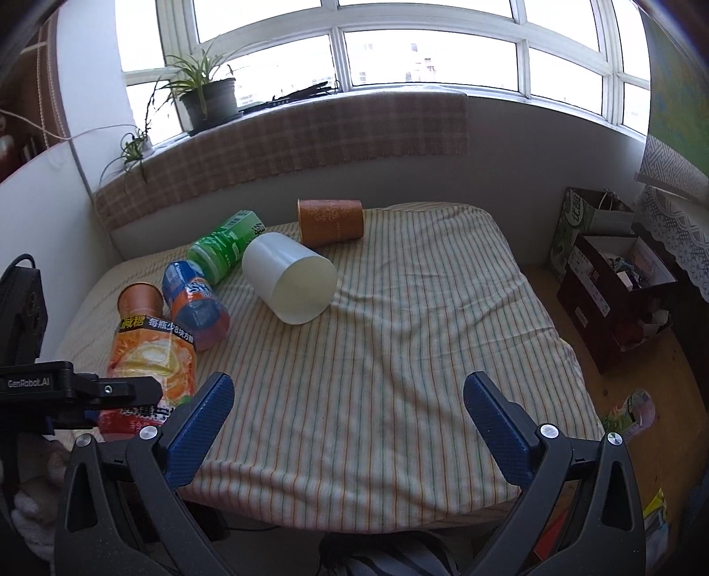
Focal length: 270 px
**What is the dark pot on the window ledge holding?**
plant

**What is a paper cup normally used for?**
drinking

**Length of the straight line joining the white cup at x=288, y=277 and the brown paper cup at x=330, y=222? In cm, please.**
13 cm

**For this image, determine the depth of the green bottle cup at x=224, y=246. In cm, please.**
33 cm

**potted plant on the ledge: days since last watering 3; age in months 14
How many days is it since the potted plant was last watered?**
The potted plant was last watered 3 days ago.

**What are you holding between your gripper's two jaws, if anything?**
nothing

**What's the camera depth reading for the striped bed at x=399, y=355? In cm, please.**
23 cm

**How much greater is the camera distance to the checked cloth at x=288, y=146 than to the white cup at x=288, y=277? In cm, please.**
21 cm

